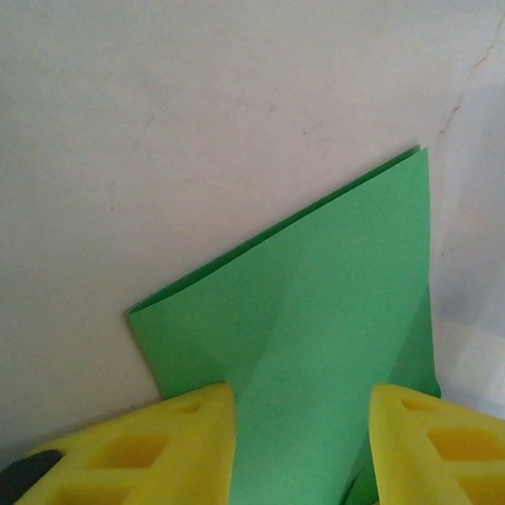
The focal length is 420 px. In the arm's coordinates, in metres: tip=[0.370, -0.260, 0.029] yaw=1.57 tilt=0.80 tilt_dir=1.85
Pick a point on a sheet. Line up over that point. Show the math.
Sheet: pixel (302, 421)
Spot straight below the gripper: (263, 384)
Offset right in the picture ≈ 0.013 m
Offset up in the picture ≈ -0.018 m
Picture right, in the arm's axes = (cos(yaw), sin(yaw)) = (cos(1.57), sin(1.57)) = (0.001, 1.000)
Picture up, in the arm's axes = (-sin(yaw), cos(yaw)) = (-1.000, 0.001)
Move = offset right × picture right + offset up × picture up = 0.013 × (0.001, 1.000) + (-0.018) × (-1.000, 0.001) = (0.018, 0.013) m
Goal = tip + move = (0.370, -0.260) + (0.018, 0.013) = (0.388, -0.247) m
Distance to move = √(0.018² + 0.013²) = 0.022 m
Lined up to begin with (within 0.02 m)? 0.022 ≥ 0.02, so no
